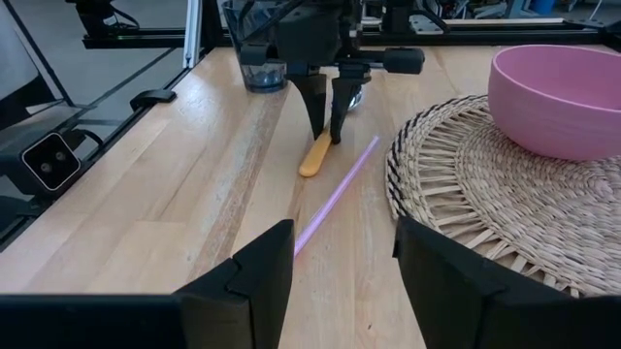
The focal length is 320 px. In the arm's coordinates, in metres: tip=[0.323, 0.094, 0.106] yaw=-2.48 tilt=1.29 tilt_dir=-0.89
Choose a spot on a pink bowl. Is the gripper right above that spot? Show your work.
Pink bowl: pixel (555, 82)
Spot straight below the gripper: below the image
Error right in the image ~ 0.253 m
Error up in the image ~ 0.263 m
Image right, in the arm's axes = (cos(yaw), sin(yaw)) = (cos(-2.48), sin(-2.48)) = (-0.789, -0.614)
Image up, in the arm's axes = (-sin(yaw), cos(yaw)) = (0.614, -0.789)
Move = error right * image right + error up * image up = 0.253 * (-0.789, -0.614) + 0.263 * (0.614, -0.789) = (-0.038, -0.363) m
Target = tip + move = (0.323, 0.094) + (-0.038, -0.363) = (0.285, -0.269) m
Distance to move = sqrt((-0.038)**2 + (-0.363)**2) = 0.365 m
Lined up (within 0.02 m)? 0.365 >= 0.02, so no
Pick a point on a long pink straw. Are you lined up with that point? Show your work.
Long pink straw: pixel (317, 218)
Spot straight below the gripper: below the image
Error right in the image ~ -0.015 m
Error up in the image ~ 0.113 m
Image right, in the arm's axes = (cos(yaw), sin(yaw)) = (cos(-2.48), sin(-2.48)) = (-0.789, -0.614)
Image up, in the arm's axes = (-sin(yaw), cos(yaw)) = (0.614, -0.789)
Move = error right * image right + error up * image up = -0.015 * (-0.789, -0.614) + 0.113 * (0.614, -0.789) = (0.081, -0.080) m
Target = tip + move = (0.323, 0.094) + (0.081, -0.080) = (0.404, 0.014) m
Distance to move = sqrt(0.081**2 + (-0.080)**2) = 0.114 m
Lined up (within 0.02 m)? 0.114 >= 0.02, so no
